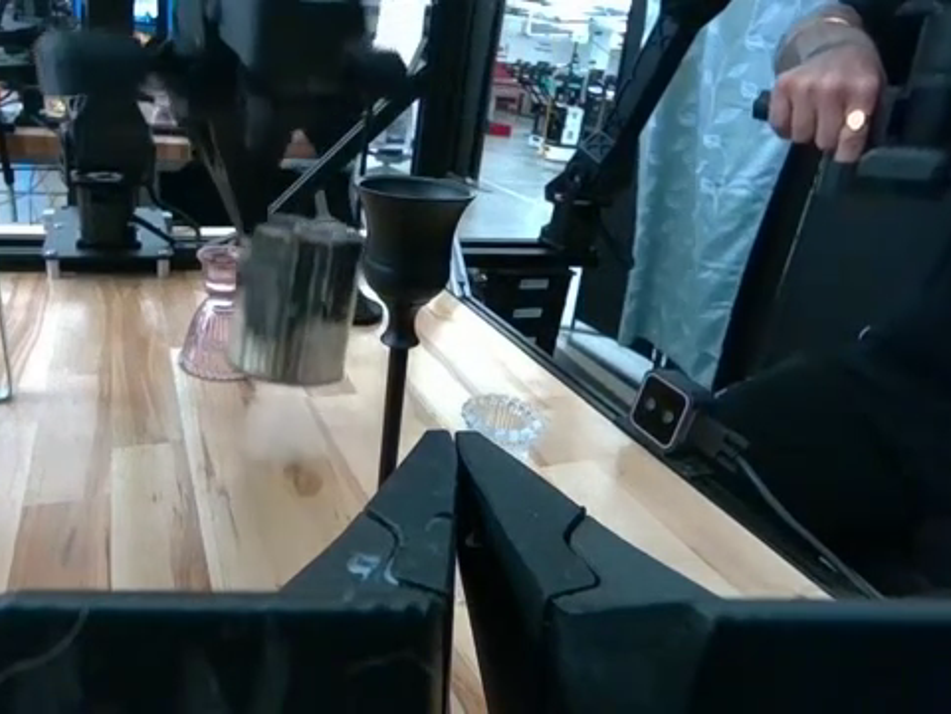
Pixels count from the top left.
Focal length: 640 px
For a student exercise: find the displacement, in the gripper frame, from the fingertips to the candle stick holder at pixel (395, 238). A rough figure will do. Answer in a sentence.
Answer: To land the fingertips on the candle stick holder at pixel (395, 238), translate the gripper 11mm to the left, 29mm up and 72mm forward.
